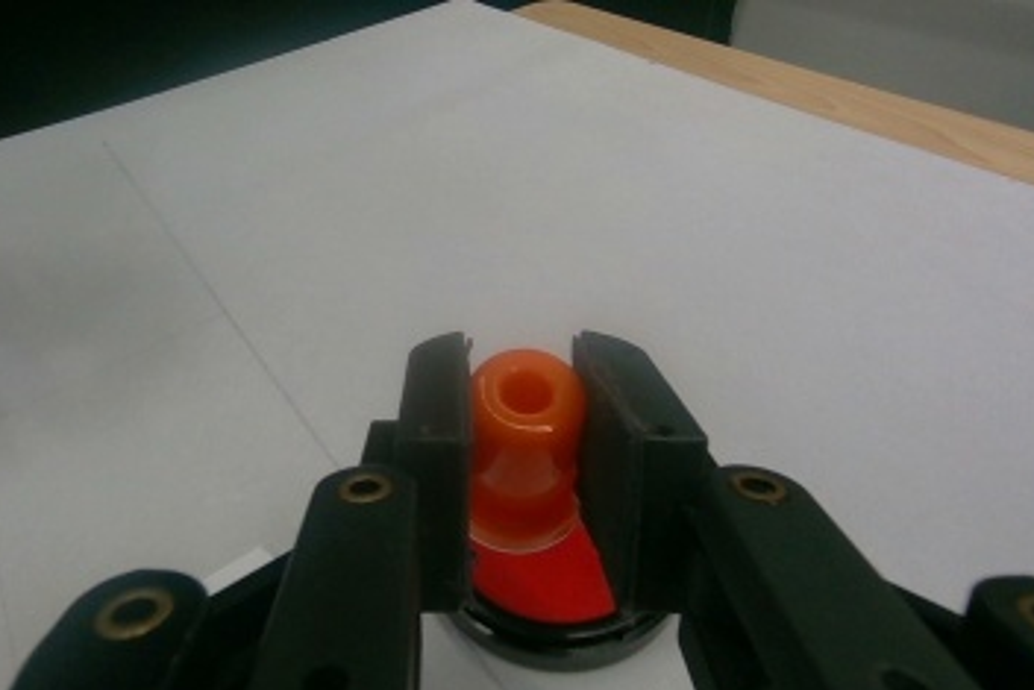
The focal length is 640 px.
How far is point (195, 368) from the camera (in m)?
0.226
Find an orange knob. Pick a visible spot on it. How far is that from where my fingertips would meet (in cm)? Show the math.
Where the fingertips would meet: pixel (516, 400), depth ≈ 11.2 cm
Orange knob: pixel (524, 386), depth ≈ 9.5 cm
Forward = object depth - fingertip depth = 9.5 - 11.2 = -1.7 cm
Right of the fingertips ≈ 0.0 cm
Down from the fingertips ≈ -0.3 cm
Total distance = √(forward² + right² + down²) = √((-1.7)² + 0.0² + (-0.3)²) = 1.7 cm
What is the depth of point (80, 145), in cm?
35.8
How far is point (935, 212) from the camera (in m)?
0.257
